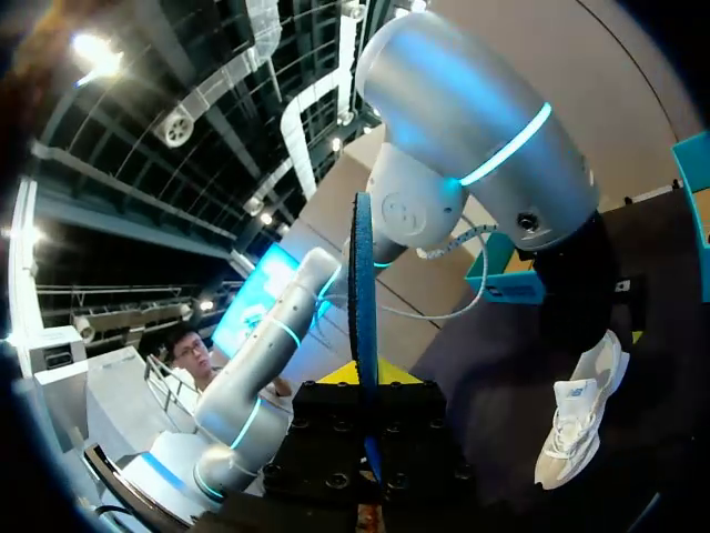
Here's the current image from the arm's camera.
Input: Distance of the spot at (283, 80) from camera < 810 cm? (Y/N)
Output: Y.
